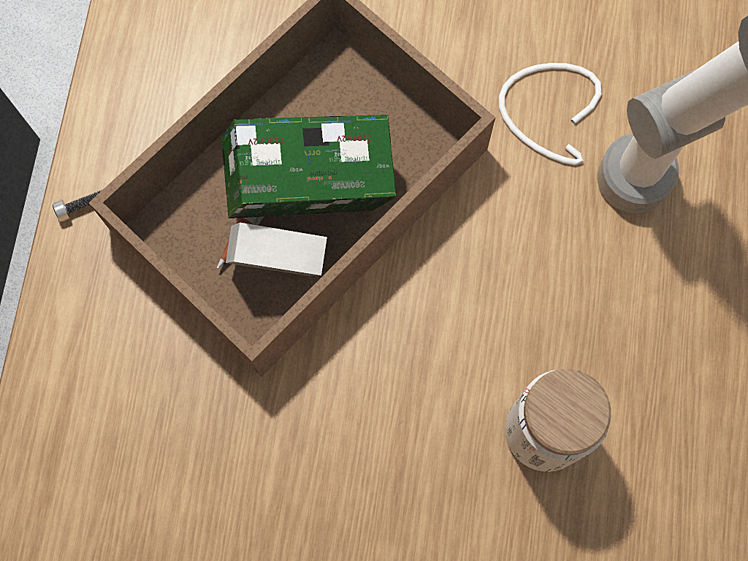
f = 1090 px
- Which of the jar located at (558,420) or the bolt located at (71,207) is the shorter distance from the camera? Tell me briefly.
- The jar sits closer.
- Let me check the distance from the bolt located at (71,207) to pixel (288,334). Answer in centimetres. Tell me briefly.
- ~24.2 centimetres
- How far does the block located at (276,249) lie from the point of view of this shot, in centimetres? Tell me briefly.
- That's 93.4 centimetres.
- Distance of pixel (288,334) from the lens, in centimetres? Tell me briefly.
- Close to 93.6 centimetres.
- Which is nearest the camera out of pixel (260,293) and pixel (608,421)? Tell me briefly.
- Pixel (608,421) is nearer the lens.
